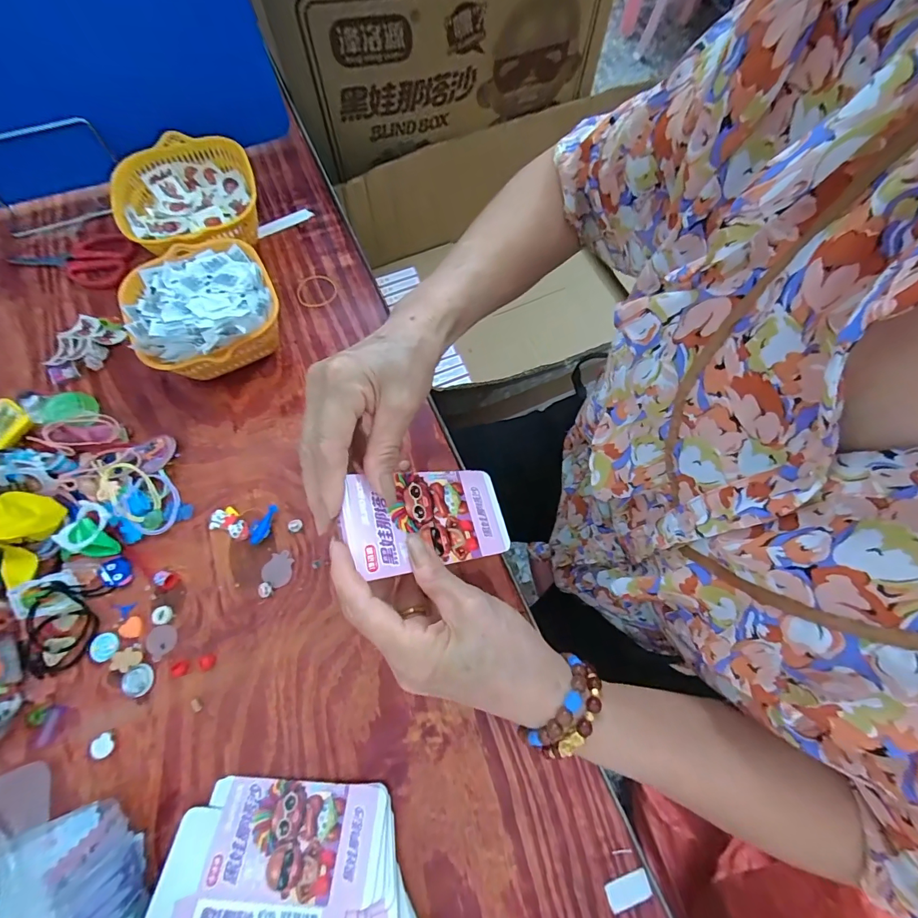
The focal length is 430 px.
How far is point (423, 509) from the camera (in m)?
0.286
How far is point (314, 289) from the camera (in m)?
0.492
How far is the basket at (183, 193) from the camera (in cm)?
48.8
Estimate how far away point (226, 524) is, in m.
0.393
